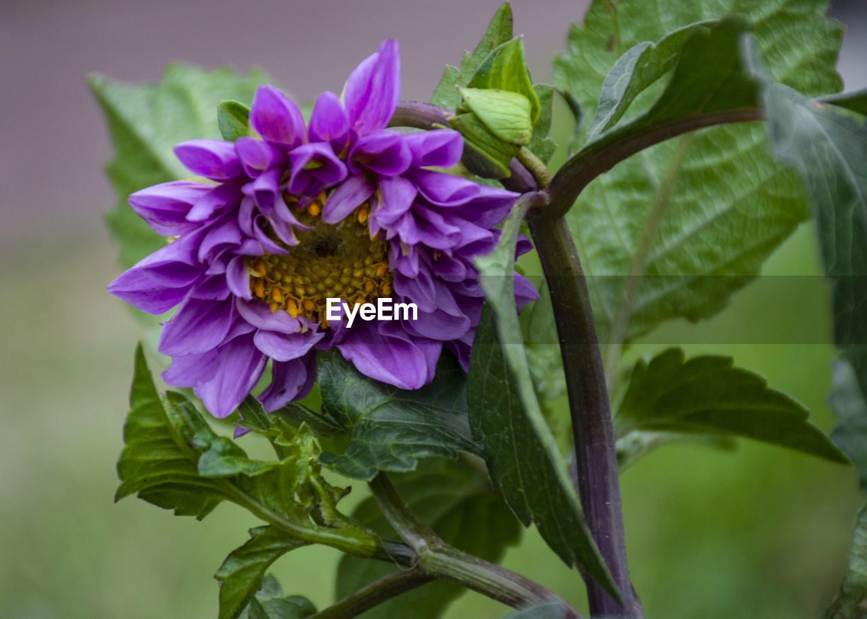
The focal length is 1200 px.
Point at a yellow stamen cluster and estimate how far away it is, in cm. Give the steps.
Position in the image: (324, 265)
Edges: (250, 290), (386, 244)
Apparent size = √((386 − 250)² + (290 − 244)²) = 144 px
True size ≈ 3.5 cm
Depth = focal length × true size ÷ apparent size = 1200 × 3.5 ÷ 144 = 29.2 cm
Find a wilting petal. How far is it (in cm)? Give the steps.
Position in the image: (374, 89)
Edges: (358, 133), (391, 40)
Apparent size = √((391 − 358)² + (133 − 40)²) = 99 px
True size ≈ 2.2 cm
Depth = focal length × true size ÷ apparent size = 1200 × 2.2 ÷ 99 = 26.7 cm
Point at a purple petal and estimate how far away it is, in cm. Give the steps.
Position in the image: (464, 197)
Edges: (408, 175), (508, 211)
Apparent size = √((508 − 408)² + (211 − 175)²) = 106 px
True size ≈ 2.4 cm
Depth = focal length × true size ÷ apparent size = 1200 × 2.4 ÷ 106 = 27.2 cm
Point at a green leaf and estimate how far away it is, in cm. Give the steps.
Position in the image: (522, 422)
Edges: (477, 259), (612, 596)
Apparent size = √((612 − 477)² + (596 − 259)²) = 363 px
True size ≈ 7.3 cm
Depth = focal length × true size ÷ apparent size = 1200 × 7.3 ÷ 363 = 24.1 cm
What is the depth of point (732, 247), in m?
0.35
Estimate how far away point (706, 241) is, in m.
0.35
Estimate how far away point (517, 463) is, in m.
0.25
